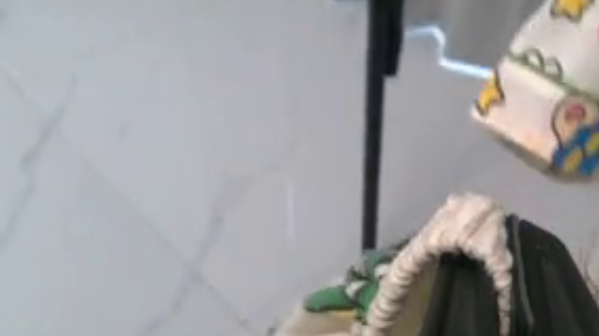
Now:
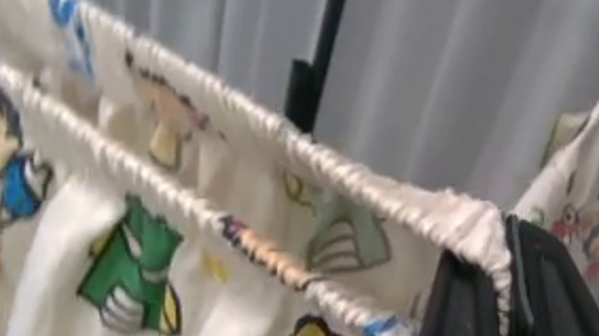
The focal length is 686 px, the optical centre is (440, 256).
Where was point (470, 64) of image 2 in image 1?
out of view
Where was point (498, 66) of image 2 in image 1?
out of view
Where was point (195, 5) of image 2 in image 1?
out of view
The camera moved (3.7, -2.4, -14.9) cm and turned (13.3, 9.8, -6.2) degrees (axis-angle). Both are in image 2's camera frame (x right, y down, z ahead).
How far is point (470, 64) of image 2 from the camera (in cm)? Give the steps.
In image 1: out of view, so can't triangulate
Estimated depth ≈ 140.1 cm
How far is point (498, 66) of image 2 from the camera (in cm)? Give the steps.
In image 1: out of view, so can't triangulate
Estimated depth ≈ 136.8 cm
